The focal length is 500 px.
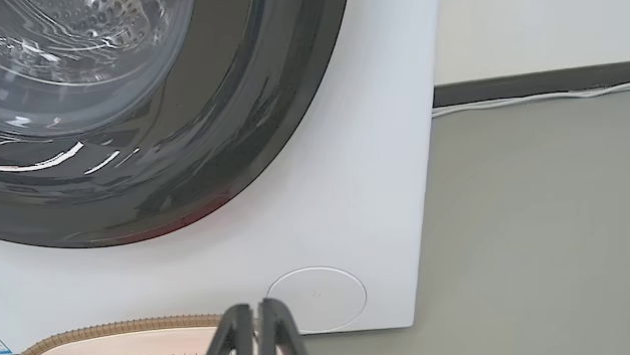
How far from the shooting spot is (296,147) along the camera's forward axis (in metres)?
0.423

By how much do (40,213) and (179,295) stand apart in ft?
0.570

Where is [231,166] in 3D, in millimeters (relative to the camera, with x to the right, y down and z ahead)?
(-67, -9, 395)

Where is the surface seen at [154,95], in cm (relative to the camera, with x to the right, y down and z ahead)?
(-12.1, -6.2, 37.6)

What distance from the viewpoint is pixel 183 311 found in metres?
0.527

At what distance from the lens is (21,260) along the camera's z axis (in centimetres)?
45.5

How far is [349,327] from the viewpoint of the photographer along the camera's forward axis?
564 mm

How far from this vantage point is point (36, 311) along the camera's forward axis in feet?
1.609

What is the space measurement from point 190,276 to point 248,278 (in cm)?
6.2

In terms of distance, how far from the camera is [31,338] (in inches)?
20.15

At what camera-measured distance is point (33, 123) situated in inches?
15.58

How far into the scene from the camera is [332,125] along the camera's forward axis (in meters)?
0.414

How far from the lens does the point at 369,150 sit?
428 millimetres

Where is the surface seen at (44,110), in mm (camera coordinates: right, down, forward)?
(-222, -57, 396)
